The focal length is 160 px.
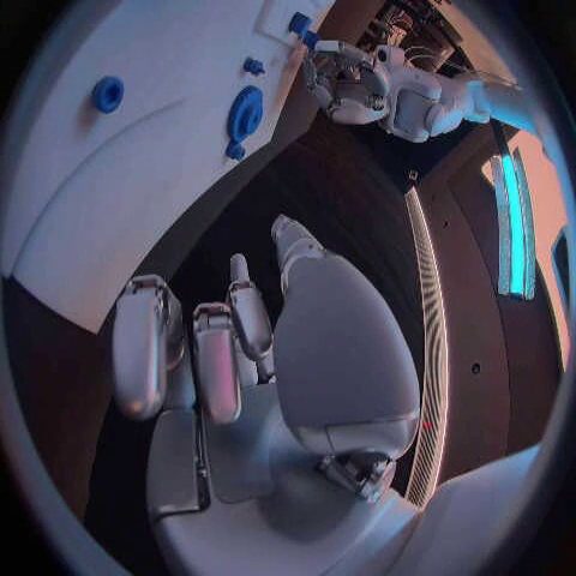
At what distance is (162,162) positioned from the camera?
0.314 feet

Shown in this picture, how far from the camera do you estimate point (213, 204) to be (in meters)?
0.252

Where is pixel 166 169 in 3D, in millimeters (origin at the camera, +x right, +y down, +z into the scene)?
(-103, -84, 104)

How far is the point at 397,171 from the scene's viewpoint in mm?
1689

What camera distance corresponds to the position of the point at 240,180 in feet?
0.997

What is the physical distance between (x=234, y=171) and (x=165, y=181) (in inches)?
6.73

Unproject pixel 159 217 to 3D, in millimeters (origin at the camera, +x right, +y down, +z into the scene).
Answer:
(-127, -58, 129)

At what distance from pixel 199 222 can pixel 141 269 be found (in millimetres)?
124

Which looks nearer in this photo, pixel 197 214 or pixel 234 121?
pixel 234 121

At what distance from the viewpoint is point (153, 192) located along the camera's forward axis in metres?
0.104

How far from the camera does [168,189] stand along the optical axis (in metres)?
0.121

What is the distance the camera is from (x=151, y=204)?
0.110 metres

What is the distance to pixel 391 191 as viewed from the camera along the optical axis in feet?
5.104

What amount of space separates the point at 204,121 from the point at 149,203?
0.263 ft

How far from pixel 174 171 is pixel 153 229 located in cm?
5.3

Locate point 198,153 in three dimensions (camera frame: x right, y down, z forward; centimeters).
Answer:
(-8.9, -11.4, 13.2)

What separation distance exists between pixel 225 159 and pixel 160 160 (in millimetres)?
114

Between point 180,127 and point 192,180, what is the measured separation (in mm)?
64

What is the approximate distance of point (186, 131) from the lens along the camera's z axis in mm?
99

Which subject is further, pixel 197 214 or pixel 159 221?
pixel 197 214
